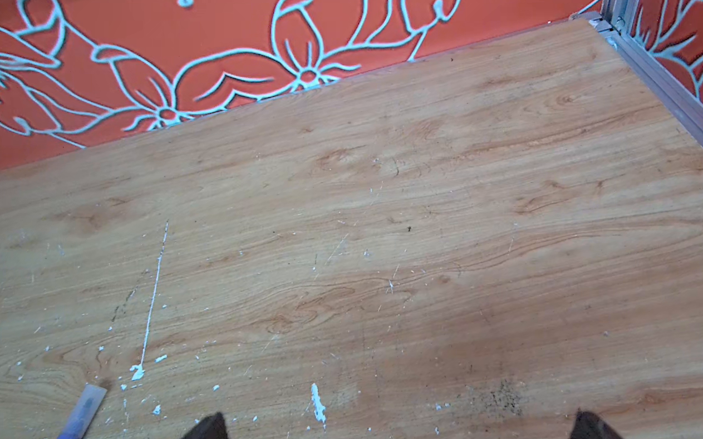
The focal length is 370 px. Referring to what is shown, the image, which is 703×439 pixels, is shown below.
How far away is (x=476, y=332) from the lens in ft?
0.92

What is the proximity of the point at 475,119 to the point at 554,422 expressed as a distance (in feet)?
0.99

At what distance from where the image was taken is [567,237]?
300 mm

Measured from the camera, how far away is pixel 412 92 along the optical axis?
1.593 feet

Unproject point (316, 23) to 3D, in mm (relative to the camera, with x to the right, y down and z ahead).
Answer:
(-45, -256, 530)

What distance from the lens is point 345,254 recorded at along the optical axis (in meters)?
0.36

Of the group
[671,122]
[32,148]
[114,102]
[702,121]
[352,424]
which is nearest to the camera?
[352,424]

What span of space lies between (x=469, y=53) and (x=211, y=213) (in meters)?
0.39

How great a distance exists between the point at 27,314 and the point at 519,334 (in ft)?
1.63

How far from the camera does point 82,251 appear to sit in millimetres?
484

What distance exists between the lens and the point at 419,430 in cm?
25.3

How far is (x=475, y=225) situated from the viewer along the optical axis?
336 millimetres

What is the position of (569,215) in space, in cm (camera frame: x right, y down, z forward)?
(19.6, -0.4, 31.1)

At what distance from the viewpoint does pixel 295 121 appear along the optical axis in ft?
1.71

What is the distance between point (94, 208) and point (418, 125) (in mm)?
427

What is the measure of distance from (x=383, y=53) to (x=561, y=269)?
0.40 metres

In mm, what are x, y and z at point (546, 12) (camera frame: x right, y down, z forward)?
(285, -282, 510)

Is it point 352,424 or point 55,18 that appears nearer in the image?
point 352,424

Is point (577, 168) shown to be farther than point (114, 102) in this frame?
No

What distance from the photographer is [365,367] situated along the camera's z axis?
29.2 centimetres

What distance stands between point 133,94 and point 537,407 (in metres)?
0.65

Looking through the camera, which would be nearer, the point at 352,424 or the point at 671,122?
the point at 352,424

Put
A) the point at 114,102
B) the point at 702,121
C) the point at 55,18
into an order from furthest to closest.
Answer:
the point at 114,102, the point at 55,18, the point at 702,121
